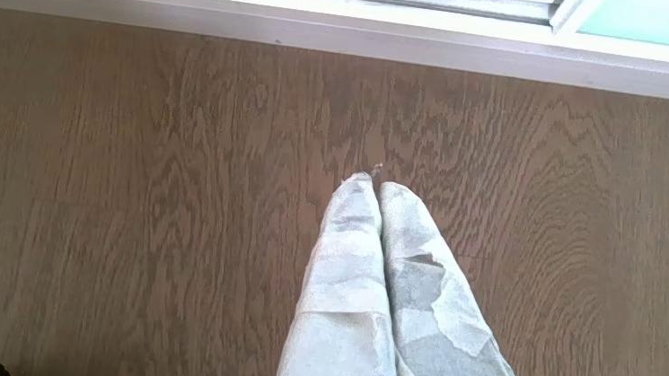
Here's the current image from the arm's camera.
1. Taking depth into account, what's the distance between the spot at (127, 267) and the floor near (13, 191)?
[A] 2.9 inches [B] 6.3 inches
[B] 6.3 inches
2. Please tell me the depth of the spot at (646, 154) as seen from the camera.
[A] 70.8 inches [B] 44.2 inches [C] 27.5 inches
[C] 27.5 inches
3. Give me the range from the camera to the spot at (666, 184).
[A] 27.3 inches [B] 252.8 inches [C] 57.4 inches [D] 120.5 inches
[A] 27.3 inches
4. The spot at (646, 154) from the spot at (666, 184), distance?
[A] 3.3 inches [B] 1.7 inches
[B] 1.7 inches
